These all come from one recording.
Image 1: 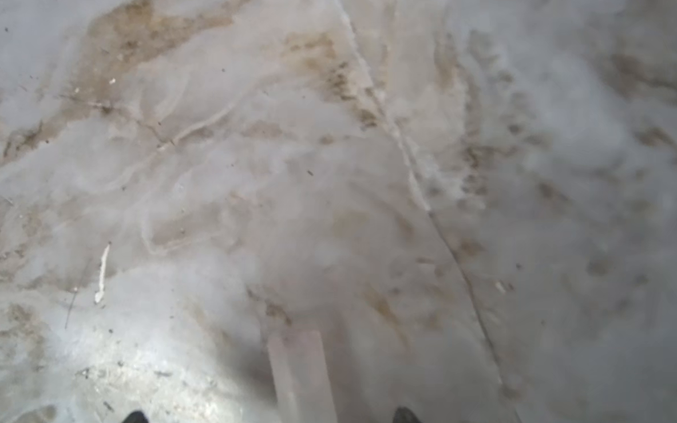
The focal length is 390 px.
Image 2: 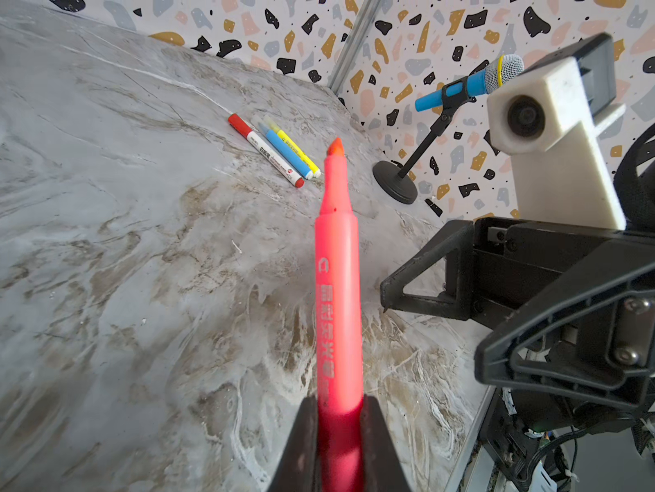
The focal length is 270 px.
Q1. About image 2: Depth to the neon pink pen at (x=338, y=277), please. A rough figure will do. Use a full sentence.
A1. The estimated depth of the neon pink pen at (x=338, y=277) from the camera is 0.09 m.

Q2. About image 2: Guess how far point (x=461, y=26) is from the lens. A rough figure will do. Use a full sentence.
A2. The z-distance from the camera to point (x=461, y=26) is 0.59 m.

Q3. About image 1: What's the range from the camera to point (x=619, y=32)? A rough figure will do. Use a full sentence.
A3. The z-distance from the camera to point (x=619, y=32) is 0.11 m.

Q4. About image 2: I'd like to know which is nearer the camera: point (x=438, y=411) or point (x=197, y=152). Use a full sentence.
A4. Between point (x=197, y=152) and point (x=438, y=411), the nearer to the camera turns out to be point (x=438, y=411).

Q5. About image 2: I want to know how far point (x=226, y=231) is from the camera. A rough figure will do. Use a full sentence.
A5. The distance from the camera to point (x=226, y=231) comes out to 0.32 m.

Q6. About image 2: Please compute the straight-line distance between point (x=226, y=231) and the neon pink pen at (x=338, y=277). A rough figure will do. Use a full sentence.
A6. A straight line from point (x=226, y=231) to the neon pink pen at (x=338, y=277) would be 0.25 m long.

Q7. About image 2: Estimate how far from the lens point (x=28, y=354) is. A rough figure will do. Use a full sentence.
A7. Along the camera's viewing axis, point (x=28, y=354) is 0.18 m out.

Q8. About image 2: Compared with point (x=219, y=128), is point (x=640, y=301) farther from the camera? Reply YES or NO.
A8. NO.

